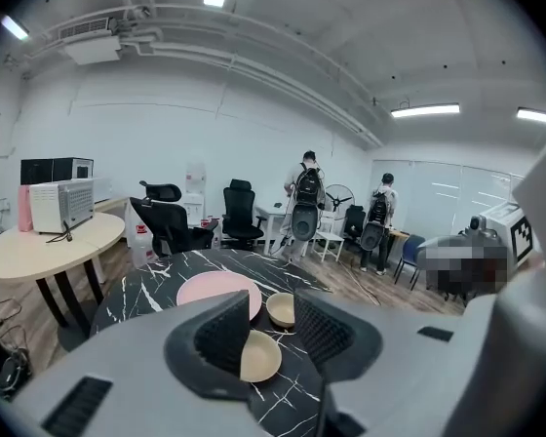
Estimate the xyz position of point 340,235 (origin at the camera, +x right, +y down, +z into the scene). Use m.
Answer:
(1.740, 0.435, 3.578)

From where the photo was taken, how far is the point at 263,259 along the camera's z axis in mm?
717

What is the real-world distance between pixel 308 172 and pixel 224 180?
125.2 cm

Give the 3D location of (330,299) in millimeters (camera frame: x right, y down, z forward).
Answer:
(34, 48, 76)

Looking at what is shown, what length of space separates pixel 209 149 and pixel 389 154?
4.054m

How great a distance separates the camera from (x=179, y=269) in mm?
499

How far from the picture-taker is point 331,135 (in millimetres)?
2932

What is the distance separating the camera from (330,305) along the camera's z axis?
0.225 ft

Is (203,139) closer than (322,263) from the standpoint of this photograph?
Yes

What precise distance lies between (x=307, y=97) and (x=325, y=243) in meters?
2.893

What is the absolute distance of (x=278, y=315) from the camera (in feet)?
1.239

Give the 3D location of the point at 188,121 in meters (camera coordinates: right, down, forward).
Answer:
(-1.191, -1.393, 1.699)

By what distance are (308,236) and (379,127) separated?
12.870 ft

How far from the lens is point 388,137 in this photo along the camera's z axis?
2.965m

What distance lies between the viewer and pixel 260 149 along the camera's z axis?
2292 mm

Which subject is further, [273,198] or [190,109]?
[273,198]

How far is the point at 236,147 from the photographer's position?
210.9 cm

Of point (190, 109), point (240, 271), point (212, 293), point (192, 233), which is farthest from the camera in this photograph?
point (190, 109)

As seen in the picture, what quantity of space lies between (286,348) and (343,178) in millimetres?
3715

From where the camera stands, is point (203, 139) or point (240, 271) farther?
point (203, 139)

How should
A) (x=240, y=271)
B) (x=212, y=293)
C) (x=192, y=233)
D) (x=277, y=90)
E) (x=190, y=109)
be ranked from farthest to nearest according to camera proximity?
(x=277, y=90)
(x=190, y=109)
(x=192, y=233)
(x=240, y=271)
(x=212, y=293)

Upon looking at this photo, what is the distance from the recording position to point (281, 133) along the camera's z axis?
239.6cm

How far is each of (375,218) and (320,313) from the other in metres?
2.636
